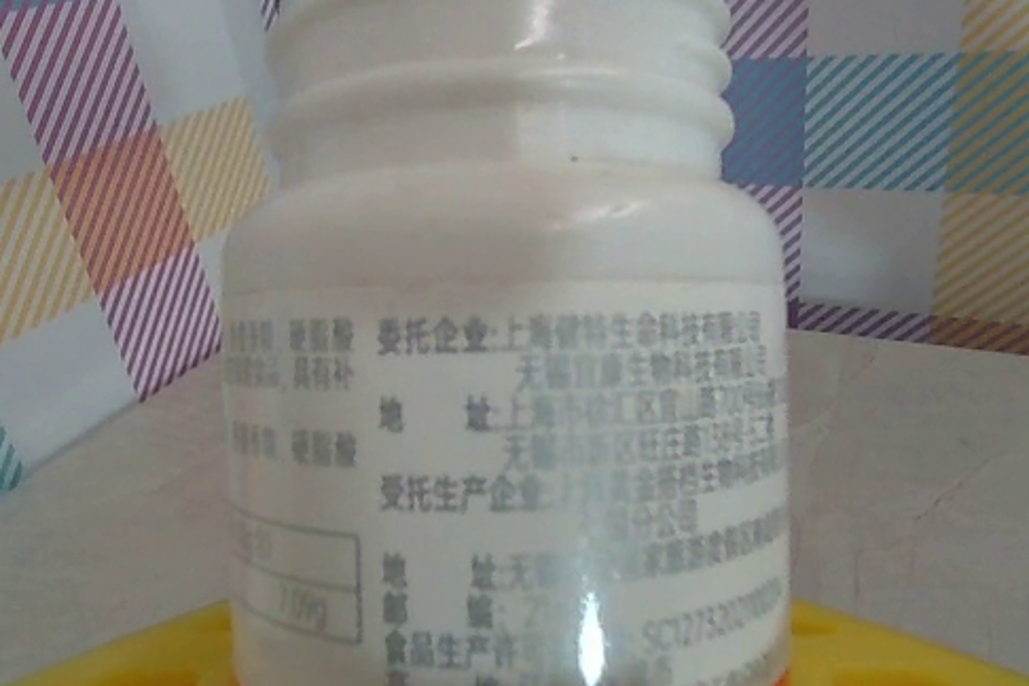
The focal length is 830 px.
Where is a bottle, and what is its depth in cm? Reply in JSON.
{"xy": [504, 295], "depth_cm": 5.0}
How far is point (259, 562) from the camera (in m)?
0.057
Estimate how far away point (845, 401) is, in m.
0.469
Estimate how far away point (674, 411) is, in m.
0.053
